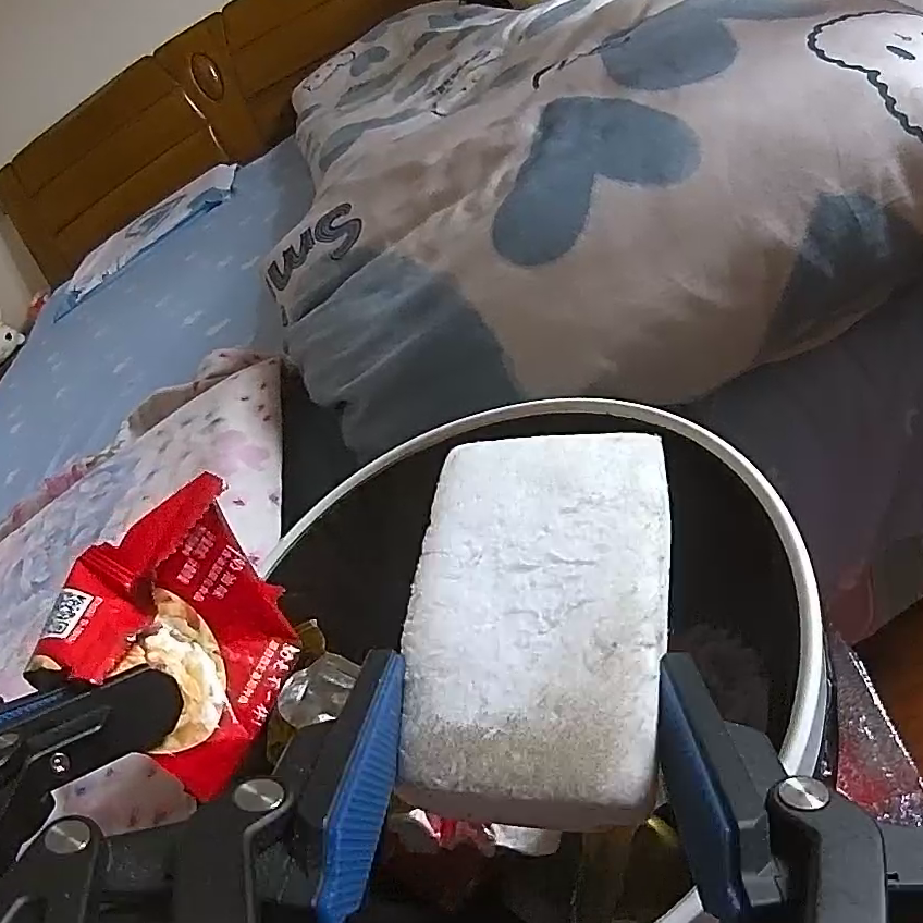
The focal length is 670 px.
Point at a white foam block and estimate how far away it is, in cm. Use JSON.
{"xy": [537, 614], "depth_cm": 11.8}
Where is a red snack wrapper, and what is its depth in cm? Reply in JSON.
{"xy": [185, 551], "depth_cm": 16.5}
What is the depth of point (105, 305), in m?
1.36
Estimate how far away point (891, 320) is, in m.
0.40
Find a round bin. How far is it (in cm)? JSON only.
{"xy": [355, 585], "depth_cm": 26.0}
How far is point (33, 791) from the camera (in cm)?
9.7
